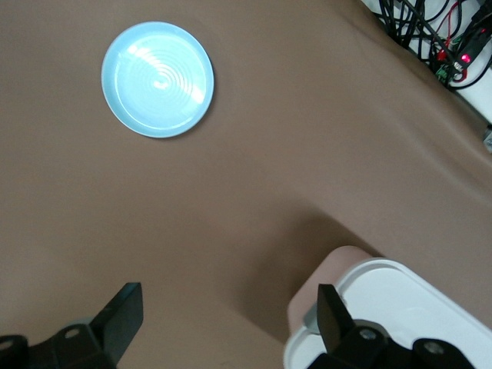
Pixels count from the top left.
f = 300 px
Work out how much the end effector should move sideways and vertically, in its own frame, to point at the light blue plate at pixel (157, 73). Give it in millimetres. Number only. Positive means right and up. (-144, 226)
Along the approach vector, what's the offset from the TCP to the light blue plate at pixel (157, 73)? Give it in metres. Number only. 0.361
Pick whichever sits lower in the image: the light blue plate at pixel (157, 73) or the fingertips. the fingertips
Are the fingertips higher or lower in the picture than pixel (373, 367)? higher
